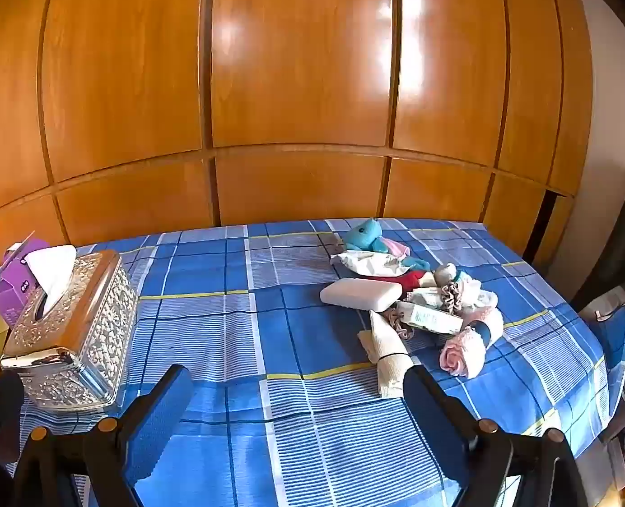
> Find the depth of the teal plush toy near (364, 236). (Unit: m) Answer in a sentence.
As far as I can tell, the teal plush toy near (364, 236) is 0.449 meters from the camera.
> For the point at (516, 155) and the wooden wardrobe near (303, 107), which is farther from the camera? Answer in a sentence.
Of the point at (516, 155) and the wooden wardrobe near (303, 107), the more remote from the camera is the point at (516, 155).
> What's the camera's distance to the cream rolled cloth near (386, 355), in m? Answer in a sentence.
Along the camera's viewing axis, the cream rolled cloth near (386, 355) is 0.267 meters out.
> Give me the depth of the pink rolled towel near (463, 351). (Unit: m) Answer in a sentence.
In this image, the depth of the pink rolled towel near (463, 351) is roughly 0.259 meters.
> How much distance lies between the point at (440, 377) and the cream rolled cloth near (386, 355), point to point, in m? Reply in plain English.
Straight-line distance, the point at (440, 377) to the cream rolled cloth near (386, 355): 0.076 meters.
> Give me the range from the camera to the point at (440, 377). (Unit: m) Answer in a sentence.
The z-distance from the camera to the point at (440, 377) is 0.268 meters.
> the point at (418, 179) further from lens than the point at (373, 491)
(yes/no)
yes
> How much more depth does the point at (265, 168) have than the point at (246, 380), in m? Answer in a sentence.
Depth-wise, the point at (265, 168) exceeds the point at (246, 380) by 0.299 meters.
